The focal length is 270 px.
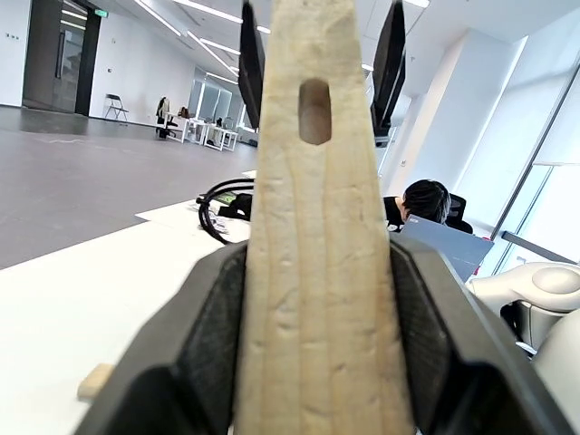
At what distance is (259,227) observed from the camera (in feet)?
0.26

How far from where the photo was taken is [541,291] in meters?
0.29

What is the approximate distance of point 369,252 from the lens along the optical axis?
7.6 cm

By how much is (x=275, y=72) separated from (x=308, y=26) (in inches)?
0.97

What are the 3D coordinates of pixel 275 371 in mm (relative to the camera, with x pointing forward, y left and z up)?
(67, 7, -34)

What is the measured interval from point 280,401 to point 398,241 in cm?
5.0

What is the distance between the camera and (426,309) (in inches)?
2.27

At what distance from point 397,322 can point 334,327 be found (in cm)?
1.6

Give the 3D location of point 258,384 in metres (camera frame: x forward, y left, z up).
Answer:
(0.066, 0.011, -0.037)

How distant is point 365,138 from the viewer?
0.09 m

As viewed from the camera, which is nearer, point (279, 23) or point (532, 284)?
point (279, 23)

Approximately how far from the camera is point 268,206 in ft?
0.27

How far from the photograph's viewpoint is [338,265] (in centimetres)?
7.5

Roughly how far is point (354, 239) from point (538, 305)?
0.32 m

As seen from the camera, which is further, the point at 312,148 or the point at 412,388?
the point at 312,148

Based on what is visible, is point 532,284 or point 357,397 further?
point 532,284

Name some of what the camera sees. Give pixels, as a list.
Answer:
- dark doorway (67, 60)

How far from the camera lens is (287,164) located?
0.09 metres
